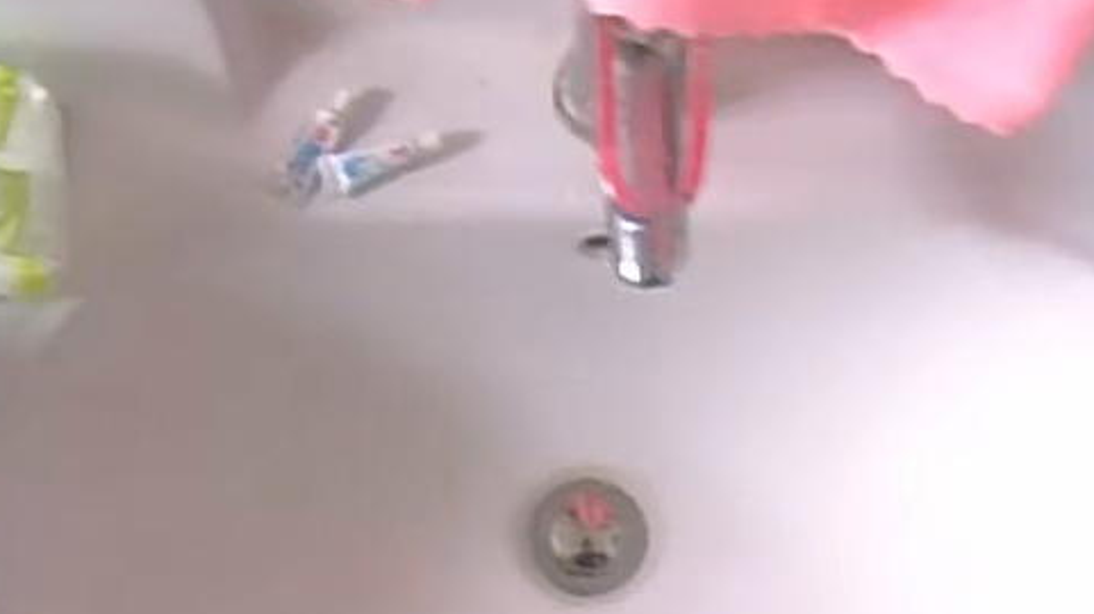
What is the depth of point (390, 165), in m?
0.626
